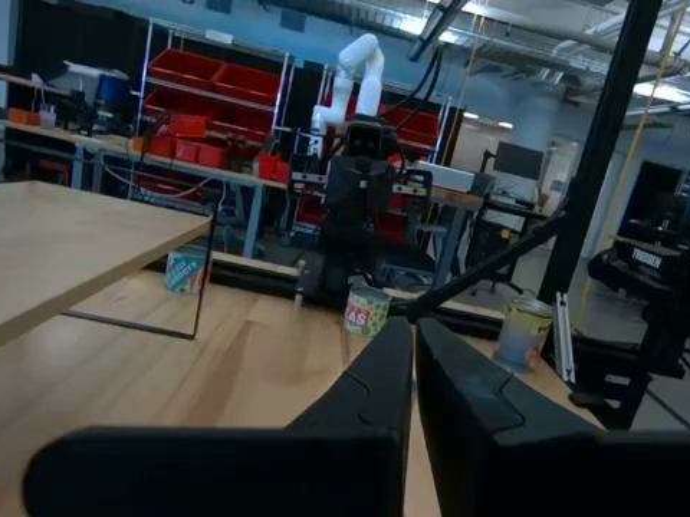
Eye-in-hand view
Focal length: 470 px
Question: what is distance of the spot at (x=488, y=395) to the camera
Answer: 6.7 cm.

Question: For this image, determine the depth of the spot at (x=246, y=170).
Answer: 321.9 cm.

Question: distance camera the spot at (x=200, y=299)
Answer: 65.9 cm.

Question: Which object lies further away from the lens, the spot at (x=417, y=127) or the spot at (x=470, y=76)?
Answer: The spot at (x=470, y=76).

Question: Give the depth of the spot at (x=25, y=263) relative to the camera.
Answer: 29.7 cm.

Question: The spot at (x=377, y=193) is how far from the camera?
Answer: 55.3 cm.

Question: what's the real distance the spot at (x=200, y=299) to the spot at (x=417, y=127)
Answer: 330.5 cm.

